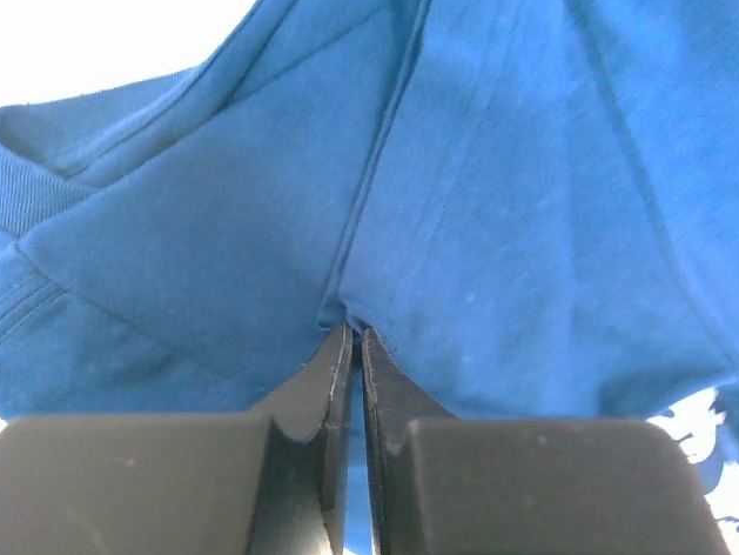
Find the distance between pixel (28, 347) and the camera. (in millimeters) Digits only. 128
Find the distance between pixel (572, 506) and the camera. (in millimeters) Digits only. 30
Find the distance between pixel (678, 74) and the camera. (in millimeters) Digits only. 150
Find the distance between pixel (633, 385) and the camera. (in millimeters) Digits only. 169
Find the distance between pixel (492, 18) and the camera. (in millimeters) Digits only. 137
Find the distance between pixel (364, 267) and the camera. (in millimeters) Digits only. 148
